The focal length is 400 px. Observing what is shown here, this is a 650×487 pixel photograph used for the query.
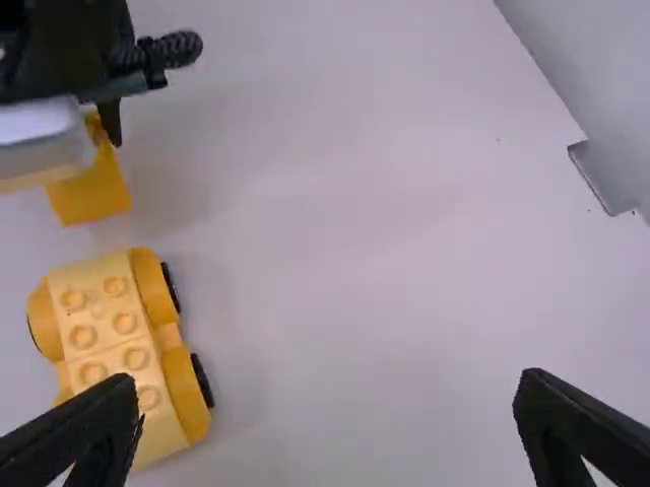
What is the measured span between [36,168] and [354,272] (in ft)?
0.537

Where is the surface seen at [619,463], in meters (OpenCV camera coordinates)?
(0.046, 0.034, 0.063)

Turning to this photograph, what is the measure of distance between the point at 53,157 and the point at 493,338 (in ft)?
0.764

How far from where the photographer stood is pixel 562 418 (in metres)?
0.077

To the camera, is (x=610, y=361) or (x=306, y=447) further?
(x=610, y=361)

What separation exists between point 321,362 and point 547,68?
0.340m

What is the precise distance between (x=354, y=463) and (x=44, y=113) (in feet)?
0.632

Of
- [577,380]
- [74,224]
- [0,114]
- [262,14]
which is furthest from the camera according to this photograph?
[262,14]

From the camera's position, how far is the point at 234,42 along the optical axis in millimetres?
282

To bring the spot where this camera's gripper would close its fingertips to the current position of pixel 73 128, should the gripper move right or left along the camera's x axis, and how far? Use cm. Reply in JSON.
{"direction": "left", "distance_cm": 6.7}

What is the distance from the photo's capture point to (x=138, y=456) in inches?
6.14

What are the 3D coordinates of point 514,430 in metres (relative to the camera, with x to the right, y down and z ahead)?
(0.106, 0.103, 0.222)

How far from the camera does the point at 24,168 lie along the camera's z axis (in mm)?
108

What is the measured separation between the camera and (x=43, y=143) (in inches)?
3.97

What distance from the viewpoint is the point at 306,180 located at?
0.252 meters

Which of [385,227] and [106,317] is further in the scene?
[385,227]

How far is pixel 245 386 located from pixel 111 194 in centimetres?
11.5

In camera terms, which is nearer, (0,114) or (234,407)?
(0,114)

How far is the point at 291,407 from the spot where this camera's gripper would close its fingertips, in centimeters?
11.8

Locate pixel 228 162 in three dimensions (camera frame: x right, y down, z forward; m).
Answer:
(-0.060, -0.053, 0.245)

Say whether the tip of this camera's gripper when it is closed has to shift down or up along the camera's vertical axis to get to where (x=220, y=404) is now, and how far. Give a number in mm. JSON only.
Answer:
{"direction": "down", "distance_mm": 42}

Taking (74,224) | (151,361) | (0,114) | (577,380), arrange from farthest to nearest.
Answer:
(577,380), (74,224), (151,361), (0,114)

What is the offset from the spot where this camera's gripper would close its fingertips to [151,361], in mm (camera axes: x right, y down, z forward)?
(-71, 11, 65)

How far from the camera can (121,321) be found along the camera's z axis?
0.533 feet

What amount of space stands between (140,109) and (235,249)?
0.110 m

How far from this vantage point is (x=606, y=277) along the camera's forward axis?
0.276 metres

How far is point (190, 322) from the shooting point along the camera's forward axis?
8.12 inches
